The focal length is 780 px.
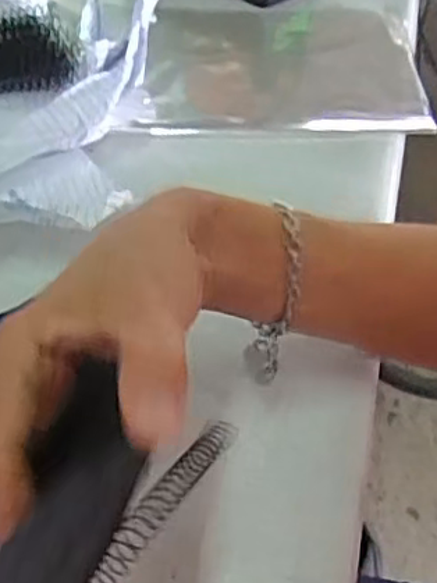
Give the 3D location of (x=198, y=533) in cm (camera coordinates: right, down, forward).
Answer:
(-0.9, 10.7, 33.8)

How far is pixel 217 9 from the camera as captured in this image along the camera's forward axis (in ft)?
2.161

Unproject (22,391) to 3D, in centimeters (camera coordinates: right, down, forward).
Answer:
(-6.3, 3.2, 24.7)

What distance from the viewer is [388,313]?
36.6 centimetres

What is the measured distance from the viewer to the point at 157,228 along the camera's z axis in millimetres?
287

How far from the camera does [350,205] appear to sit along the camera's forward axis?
559 mm

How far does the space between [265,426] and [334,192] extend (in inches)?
9.25

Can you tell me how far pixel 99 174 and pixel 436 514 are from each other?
920 millimetres

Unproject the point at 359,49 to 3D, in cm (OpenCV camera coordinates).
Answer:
(11.1, -19.0, 62.2)

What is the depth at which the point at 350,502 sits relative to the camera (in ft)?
1.183

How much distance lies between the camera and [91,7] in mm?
518

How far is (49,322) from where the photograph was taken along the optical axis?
25.8 cm

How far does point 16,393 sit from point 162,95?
359mm

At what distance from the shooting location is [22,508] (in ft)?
0.751

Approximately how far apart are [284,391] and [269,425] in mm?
20

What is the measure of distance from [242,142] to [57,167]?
12.8 cm

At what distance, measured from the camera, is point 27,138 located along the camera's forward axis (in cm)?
48.6

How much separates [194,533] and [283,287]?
116mm
